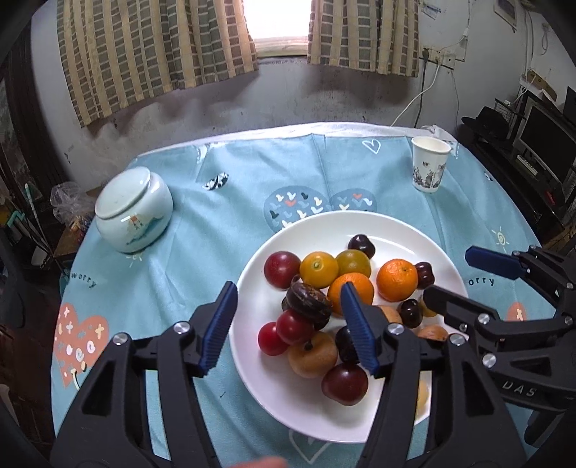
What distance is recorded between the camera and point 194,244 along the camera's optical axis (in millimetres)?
282

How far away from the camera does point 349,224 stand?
26.7 centimetres

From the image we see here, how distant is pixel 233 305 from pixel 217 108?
94.1 centimetres

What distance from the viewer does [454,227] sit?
27.4cm

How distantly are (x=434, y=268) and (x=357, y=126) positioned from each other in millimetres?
375

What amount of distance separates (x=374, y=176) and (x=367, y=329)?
1.056 ft

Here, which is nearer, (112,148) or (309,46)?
(309,46)

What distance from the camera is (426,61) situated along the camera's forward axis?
0.643 meters

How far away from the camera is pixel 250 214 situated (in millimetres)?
313

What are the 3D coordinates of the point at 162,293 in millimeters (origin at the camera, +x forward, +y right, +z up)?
(230, -152, -80)

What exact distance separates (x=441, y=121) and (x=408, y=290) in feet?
3.840

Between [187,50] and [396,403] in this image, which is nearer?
[396,403]

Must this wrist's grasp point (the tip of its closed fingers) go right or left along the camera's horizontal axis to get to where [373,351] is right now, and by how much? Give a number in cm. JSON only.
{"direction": "right", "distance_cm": 3.1}

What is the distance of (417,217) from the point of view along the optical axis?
29.4 cm

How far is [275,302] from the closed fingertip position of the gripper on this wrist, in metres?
0.103

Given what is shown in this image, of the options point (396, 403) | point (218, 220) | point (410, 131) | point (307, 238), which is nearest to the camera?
point (396, 403)

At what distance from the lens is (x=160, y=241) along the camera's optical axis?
0.290 metres

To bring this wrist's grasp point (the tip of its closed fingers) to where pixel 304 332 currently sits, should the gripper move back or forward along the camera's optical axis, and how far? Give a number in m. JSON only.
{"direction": "forward", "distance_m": 0.030}

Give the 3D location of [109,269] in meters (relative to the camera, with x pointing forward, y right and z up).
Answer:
(0.255, -0.274, -0.064)

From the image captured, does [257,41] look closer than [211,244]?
No

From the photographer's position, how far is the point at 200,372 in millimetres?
60

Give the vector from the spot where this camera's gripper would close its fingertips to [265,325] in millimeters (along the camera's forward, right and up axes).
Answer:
(56, -20, -54)

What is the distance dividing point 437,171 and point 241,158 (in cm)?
35.5

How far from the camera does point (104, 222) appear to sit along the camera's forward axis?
23.3cm

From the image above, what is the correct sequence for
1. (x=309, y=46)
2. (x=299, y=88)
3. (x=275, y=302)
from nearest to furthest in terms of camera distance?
1. (x=275, y=302)
2. (x=309, y=46)
3. (x=299, y=88)

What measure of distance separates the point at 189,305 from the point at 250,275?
0.086m

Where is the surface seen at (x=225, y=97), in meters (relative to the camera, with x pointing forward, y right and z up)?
(0.787, -0.260, 0.546)
